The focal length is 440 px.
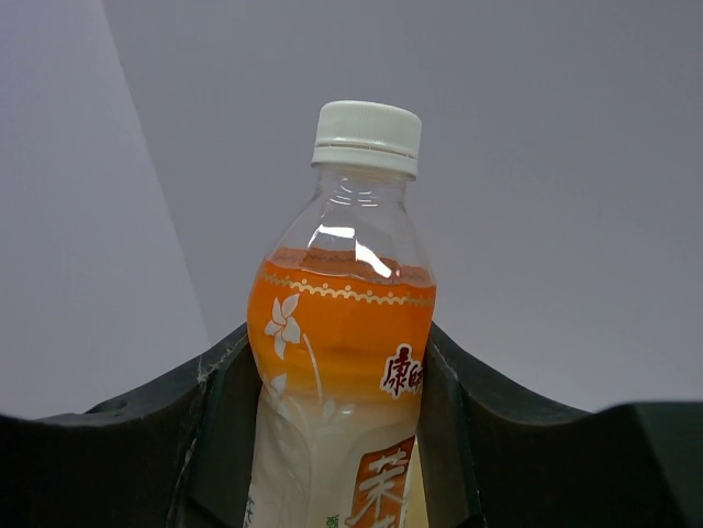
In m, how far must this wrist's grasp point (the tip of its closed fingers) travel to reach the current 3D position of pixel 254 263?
0.488

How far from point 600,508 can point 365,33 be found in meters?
0.494

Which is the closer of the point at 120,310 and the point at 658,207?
the point at 658,207

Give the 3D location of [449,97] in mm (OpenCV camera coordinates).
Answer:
(100, -176, 449)

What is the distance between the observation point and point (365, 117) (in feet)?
0.413

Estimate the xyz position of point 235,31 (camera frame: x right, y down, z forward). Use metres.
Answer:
(-0.136, -0.272, 0.497)

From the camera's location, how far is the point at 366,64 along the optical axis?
1.519 ft

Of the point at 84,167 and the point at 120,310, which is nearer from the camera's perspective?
the point at 84,167

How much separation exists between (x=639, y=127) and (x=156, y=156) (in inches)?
22.31

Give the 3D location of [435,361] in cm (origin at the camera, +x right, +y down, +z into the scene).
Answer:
(2.0, 2.3, 10.5)

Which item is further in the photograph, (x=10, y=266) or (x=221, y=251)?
(x=221, y=251)

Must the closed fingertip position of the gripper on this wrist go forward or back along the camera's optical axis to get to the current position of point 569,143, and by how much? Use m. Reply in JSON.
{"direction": "forward", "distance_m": 0.279}

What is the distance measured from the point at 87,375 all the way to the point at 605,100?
62.4cm

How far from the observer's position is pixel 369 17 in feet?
1.448

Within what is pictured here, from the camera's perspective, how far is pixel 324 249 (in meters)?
0.119

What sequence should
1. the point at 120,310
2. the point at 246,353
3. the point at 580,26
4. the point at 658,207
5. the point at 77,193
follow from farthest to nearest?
the point at 120,310
the point at 77,193
the point at 658,207
the point at 580,26
the point at 246,353

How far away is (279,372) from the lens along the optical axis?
0.095 meters

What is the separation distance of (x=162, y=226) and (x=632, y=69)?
0.569m

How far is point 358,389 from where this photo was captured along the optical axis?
0.359ft

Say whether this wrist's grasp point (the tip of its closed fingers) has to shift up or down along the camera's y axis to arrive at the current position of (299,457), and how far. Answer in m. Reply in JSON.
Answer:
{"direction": "down", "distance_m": 0.030}

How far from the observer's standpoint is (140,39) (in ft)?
1.762

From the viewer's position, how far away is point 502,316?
1.727 feet

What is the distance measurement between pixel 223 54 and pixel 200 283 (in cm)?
32.9

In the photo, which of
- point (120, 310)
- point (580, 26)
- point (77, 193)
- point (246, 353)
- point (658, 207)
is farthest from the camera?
point (120, 310)

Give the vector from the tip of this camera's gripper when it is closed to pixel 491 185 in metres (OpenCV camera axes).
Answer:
(0.154, -0.107, 0.318)

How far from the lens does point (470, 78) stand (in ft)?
1.425

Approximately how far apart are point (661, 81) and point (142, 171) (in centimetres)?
57.9
